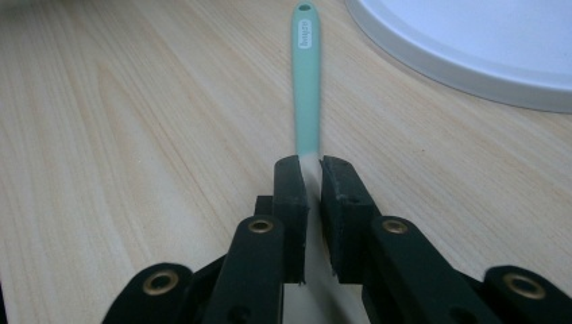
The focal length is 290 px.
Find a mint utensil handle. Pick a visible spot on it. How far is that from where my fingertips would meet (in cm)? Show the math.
Where the fingertips would meet: pixel (308, 178), depth ≈ 11.2 cm
Mint utensil handle: pixel (306, 42), depth ≈ 15.5 cm
Forward = object depth - fingertip depth = 15.5 - 11.2 = 4.3 cm
Right of the fingertips ≈ 0.3 cm
Down from the fingertips ≈ -6.9 cm
Total distance = √(forward² + right² + down²) = √(4.3² + 0.3² + (-6.9)²) = 8.1 cm
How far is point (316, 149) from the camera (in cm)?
11.4
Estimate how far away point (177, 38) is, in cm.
17.2
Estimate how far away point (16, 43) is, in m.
0.182
